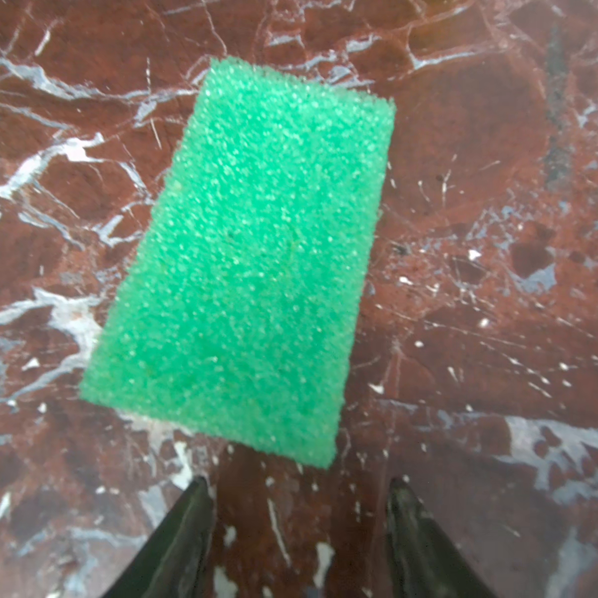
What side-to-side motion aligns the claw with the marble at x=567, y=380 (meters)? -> 0.094 right
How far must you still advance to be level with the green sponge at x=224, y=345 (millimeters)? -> 17
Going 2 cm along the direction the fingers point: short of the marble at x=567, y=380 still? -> Yes
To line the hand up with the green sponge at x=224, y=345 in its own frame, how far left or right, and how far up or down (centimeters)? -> 2.1 left; 3.5 up
